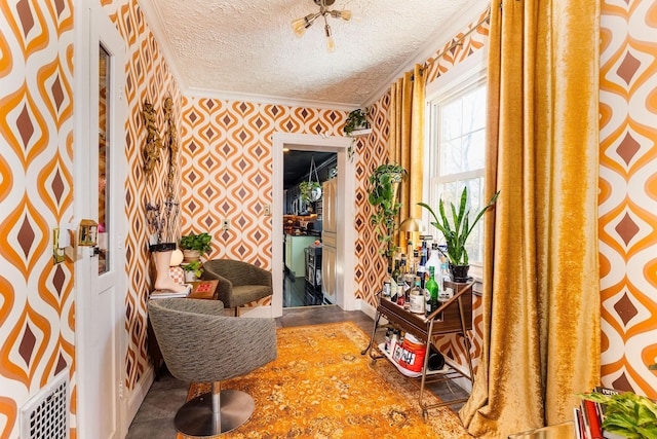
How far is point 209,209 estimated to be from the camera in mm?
3729

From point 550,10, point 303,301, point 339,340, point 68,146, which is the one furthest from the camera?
point 303,301

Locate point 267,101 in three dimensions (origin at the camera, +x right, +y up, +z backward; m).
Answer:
(-0.79, 1.52, -3.87)

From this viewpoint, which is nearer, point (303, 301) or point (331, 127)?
point (331, 127)

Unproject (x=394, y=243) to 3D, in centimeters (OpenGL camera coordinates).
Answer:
(68, -24, -307)

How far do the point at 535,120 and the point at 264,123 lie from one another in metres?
3.04

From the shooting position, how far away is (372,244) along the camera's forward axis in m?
3.87

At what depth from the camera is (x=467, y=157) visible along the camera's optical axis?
2463mm

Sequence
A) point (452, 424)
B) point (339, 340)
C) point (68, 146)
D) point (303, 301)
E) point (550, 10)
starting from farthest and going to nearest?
point (303, 301) > point (339, 340) > point (452, 424) > point (550, 10) > point (68, 146)

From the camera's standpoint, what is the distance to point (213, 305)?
85.0 inches

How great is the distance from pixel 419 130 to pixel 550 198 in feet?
4.64

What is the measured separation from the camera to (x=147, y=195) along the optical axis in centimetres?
224

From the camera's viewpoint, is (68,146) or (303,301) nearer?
(68,146)

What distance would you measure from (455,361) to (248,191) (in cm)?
290

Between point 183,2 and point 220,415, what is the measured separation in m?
2.81

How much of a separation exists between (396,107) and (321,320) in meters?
2.64

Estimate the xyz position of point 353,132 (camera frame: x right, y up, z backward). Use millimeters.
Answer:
(318, 1104, -3807)

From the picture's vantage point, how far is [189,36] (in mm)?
2537

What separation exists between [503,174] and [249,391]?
2.27m

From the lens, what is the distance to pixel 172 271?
246 cm

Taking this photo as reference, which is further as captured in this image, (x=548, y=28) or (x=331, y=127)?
(x=331, y=127)

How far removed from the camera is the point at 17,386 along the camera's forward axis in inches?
36.0

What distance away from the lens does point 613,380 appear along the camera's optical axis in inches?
54.6
